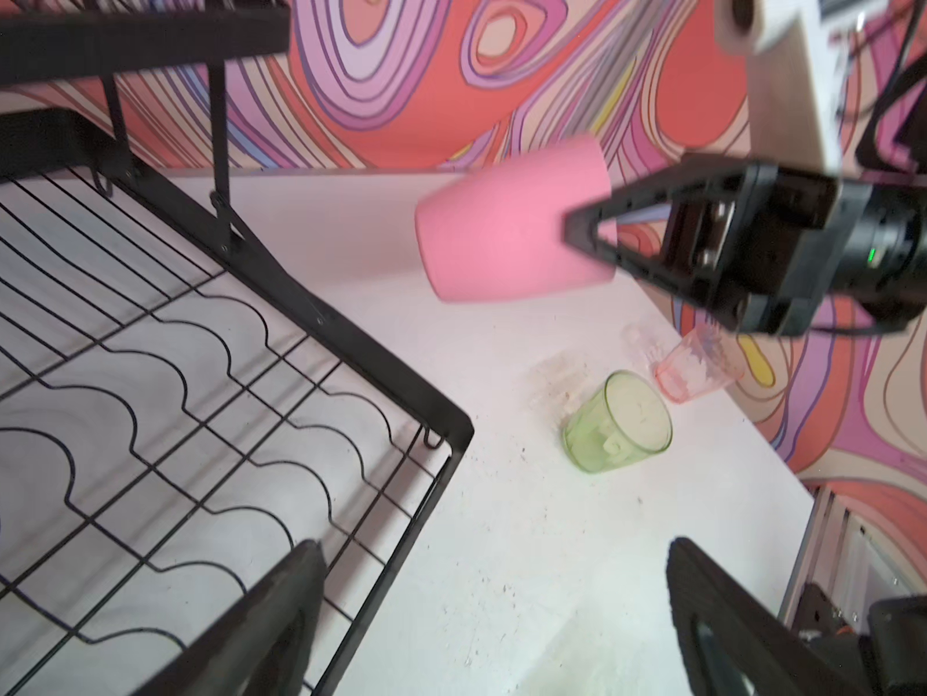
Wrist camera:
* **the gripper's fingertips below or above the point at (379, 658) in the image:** above
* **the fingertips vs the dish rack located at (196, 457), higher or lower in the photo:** lower
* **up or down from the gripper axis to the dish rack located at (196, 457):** down
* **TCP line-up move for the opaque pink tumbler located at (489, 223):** left by 0.0 cm / up by 4.9 cm
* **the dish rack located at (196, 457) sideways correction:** left by 19.5 cm
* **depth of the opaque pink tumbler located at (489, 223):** 19.9 cm
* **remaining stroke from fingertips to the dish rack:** 13.9 cm
